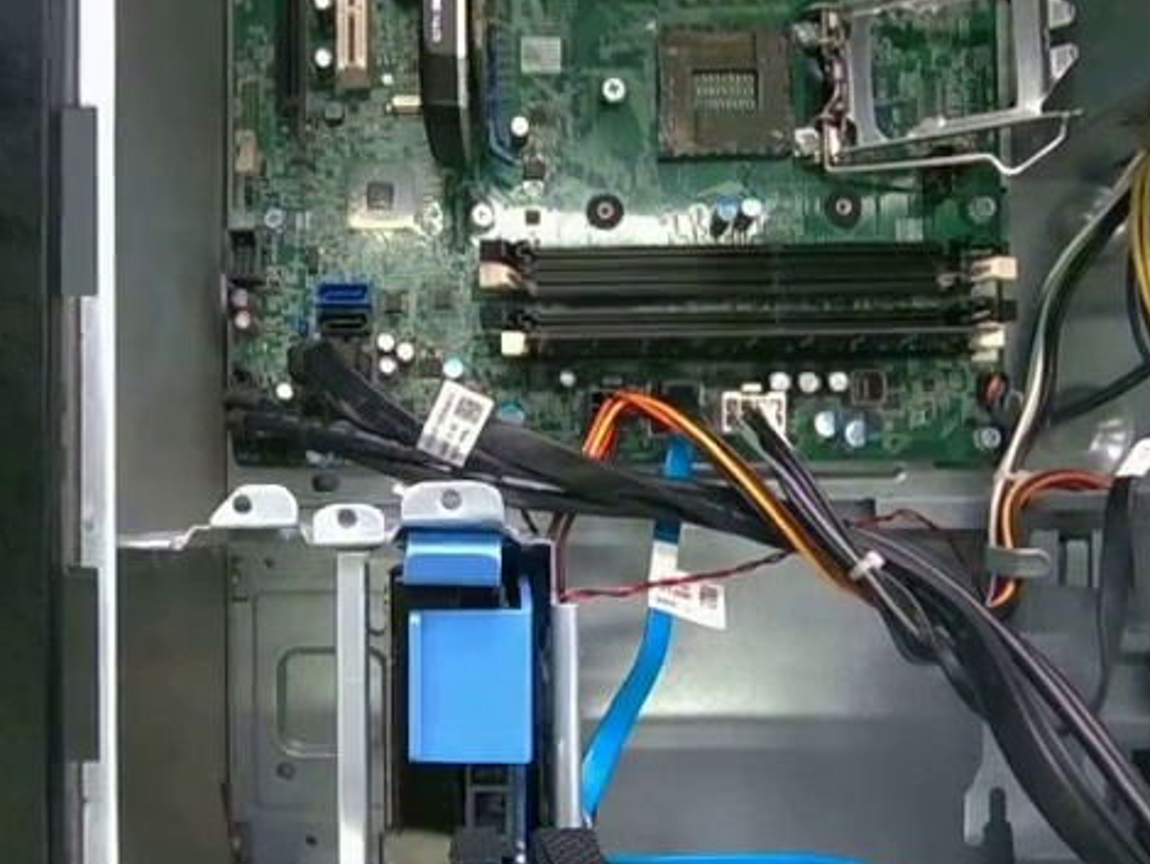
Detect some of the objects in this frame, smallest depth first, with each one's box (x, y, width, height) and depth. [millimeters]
blue plastic bracket: [404, 529, 129, 235]; 167 mm
blue flat cable: [582, 438, 113, 379]; 254 mm

